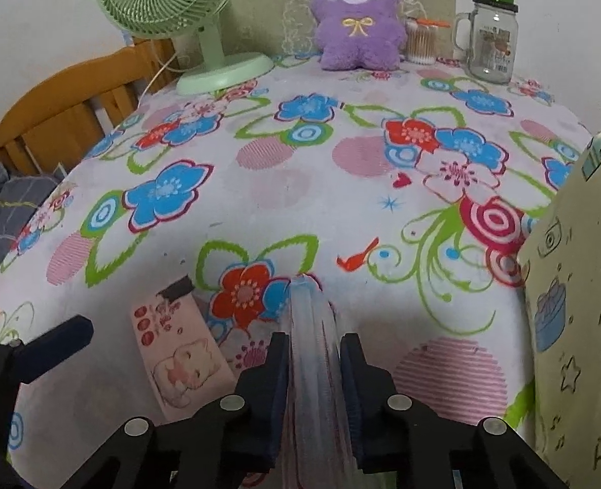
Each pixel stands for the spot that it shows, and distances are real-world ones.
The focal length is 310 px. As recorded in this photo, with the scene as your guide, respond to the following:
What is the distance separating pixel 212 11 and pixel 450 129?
345 millimetres

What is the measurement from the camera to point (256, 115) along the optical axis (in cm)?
32.9

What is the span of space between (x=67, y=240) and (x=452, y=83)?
501mm

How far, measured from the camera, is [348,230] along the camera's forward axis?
0.625ft

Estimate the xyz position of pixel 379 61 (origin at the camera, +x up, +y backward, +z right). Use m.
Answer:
(0.270, -0.392, 0.112)

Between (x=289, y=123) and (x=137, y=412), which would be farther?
(x=289, y=123)

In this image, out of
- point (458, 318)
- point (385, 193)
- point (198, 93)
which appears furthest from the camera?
point (198, 93)

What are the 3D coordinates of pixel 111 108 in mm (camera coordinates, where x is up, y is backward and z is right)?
(345, -626, -472)

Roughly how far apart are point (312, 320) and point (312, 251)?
6.1 centimetres

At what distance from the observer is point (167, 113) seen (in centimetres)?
39.4

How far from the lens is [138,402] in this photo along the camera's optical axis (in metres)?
0.13

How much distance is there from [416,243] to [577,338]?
0.364ft

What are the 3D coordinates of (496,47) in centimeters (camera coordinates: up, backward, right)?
(29.8, -32.5, 28.2)

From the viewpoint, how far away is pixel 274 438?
2.73 inches

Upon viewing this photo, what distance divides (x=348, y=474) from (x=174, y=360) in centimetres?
9.5

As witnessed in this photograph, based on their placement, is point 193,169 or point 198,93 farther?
point 198,93

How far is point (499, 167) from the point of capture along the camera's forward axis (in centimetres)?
21.9

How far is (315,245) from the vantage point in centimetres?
18.6

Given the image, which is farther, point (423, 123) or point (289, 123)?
point (289, 123)

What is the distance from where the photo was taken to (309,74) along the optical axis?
1.378 feet

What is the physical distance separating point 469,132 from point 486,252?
0.531 feet

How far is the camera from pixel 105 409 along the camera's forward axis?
12.9 centimetres

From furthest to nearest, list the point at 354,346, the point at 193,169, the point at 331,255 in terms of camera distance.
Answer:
1. the point at 193,169
2. the point at 331,255
3. the point at 354,346
